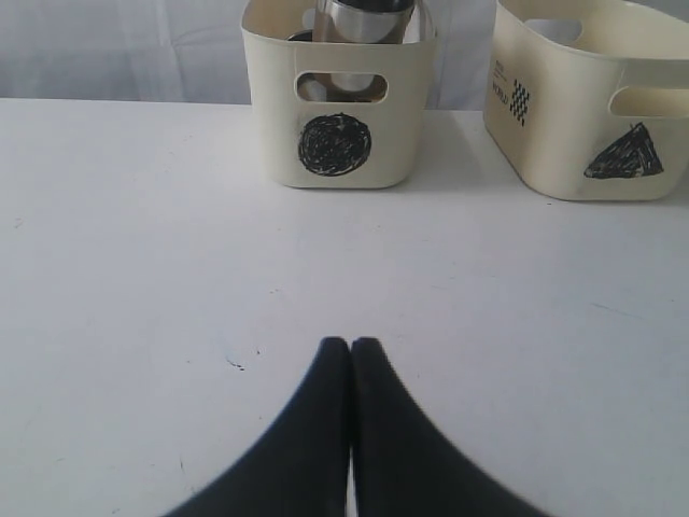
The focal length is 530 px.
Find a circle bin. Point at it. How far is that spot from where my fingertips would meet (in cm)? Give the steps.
Where the fingertips would meet: at (349, 376), depth ~ 12.0 cm
Circle bin: at (319, 144), depth ~ 48.0 cm
Forward = object depth - fingertip depth = 48.0 - 12.0 = 36.0 cm
Right of the fingertips ~ -2.3 cm
Down from the fingertips ~ -11.3 cm
Distance = sqrt(forward**2 + right**2 + down**2) = sqrt(36.0**2 + (-2.3)**2 + (-11.3)**2) = 37.8 cm
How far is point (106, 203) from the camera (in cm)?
48.5
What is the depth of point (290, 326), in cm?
36.0
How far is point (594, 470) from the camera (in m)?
0.28
